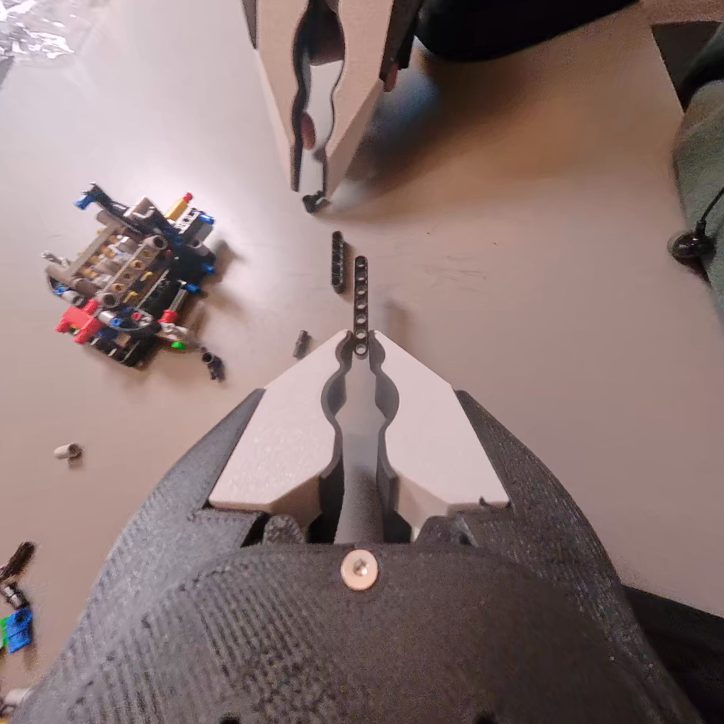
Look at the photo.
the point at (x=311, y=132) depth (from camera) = 8.1 in.
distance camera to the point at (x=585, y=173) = 7.4 in.
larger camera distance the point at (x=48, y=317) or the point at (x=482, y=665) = The point at (x=48, y=317).
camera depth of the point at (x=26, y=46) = 12.1 in.
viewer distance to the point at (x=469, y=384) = 6.3 in.
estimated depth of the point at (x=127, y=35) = 11.8 in.
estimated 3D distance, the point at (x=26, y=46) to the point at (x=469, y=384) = 21.1 in.
